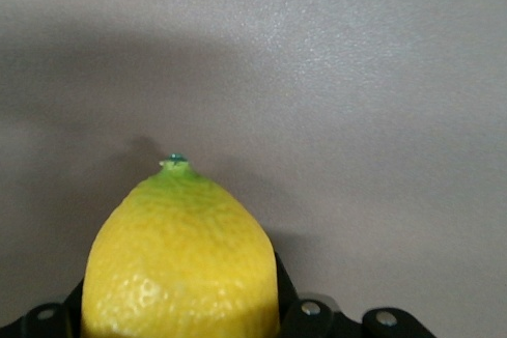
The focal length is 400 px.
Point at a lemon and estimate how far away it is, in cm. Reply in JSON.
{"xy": [180, 278], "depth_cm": 10.5}
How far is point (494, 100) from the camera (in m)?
0.14
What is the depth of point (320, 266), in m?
0.15
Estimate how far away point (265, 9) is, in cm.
13.6
